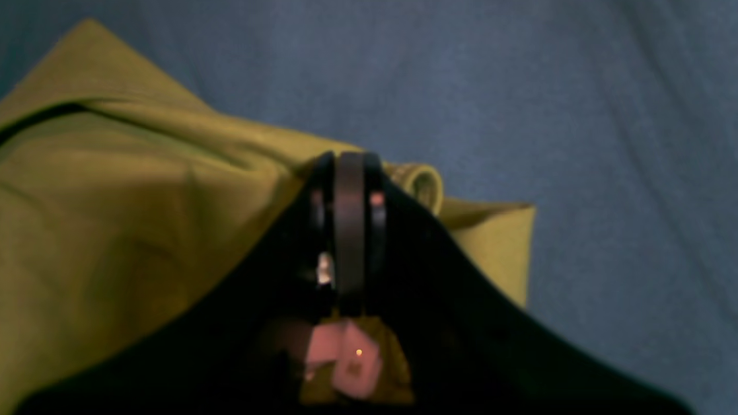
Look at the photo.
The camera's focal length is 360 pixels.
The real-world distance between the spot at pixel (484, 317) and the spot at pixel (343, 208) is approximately 0.044 metres.
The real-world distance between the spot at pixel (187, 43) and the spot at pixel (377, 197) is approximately 0.120 metres.
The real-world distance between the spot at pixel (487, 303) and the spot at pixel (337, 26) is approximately 0.109 metres.
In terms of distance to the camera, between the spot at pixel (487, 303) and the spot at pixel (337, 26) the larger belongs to the spot at pixel (337, 26).
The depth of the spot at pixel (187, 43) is 0.151 metres.
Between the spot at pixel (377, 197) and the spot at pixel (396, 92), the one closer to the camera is the spot at pixel (377, 197).
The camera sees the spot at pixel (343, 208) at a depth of 0.092 metres.
